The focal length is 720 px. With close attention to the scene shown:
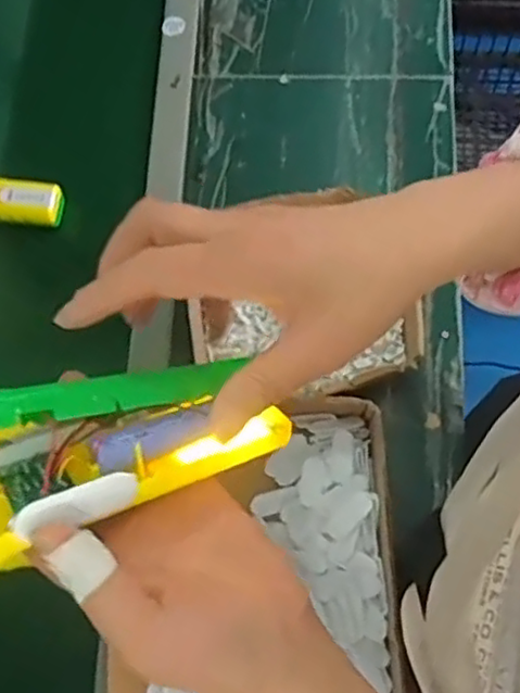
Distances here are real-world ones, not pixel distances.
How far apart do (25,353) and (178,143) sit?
1.258 ft

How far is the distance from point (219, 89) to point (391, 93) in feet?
0.643

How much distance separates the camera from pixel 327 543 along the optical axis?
2.085ft

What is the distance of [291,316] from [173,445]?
7.9 centimetres

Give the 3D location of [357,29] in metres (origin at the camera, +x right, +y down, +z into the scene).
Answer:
(0.116, -0.370, 0.841)

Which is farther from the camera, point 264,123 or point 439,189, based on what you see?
point 264,123

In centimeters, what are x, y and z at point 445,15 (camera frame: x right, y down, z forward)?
(21.8, -38.5, 83.2)

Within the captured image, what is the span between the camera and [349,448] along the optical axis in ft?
2.163

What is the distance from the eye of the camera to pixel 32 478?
0.977 ft

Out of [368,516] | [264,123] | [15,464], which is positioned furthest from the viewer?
[264,123]

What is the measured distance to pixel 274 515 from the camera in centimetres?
65.4

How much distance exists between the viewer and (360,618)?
0.603 meters

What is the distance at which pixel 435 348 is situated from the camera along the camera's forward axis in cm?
69.9

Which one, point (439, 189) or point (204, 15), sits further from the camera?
point (204, 15)

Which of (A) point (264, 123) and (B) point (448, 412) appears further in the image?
(A) point (264, 123)

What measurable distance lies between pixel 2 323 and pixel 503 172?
2.697 ft

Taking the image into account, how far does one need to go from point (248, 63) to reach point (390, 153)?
203 mm

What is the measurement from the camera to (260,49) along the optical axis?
2.774 ft

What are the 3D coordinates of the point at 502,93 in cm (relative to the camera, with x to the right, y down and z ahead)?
(47.0, -48.6, 136.7)

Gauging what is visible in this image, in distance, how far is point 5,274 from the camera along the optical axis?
1024 millimetres

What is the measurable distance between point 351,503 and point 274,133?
42.0 centimetres

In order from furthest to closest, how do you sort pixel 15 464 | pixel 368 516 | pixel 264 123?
pixel 264 123 > pixel 368 516 > pixel 15 464

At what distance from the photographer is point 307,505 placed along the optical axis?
0.645 m
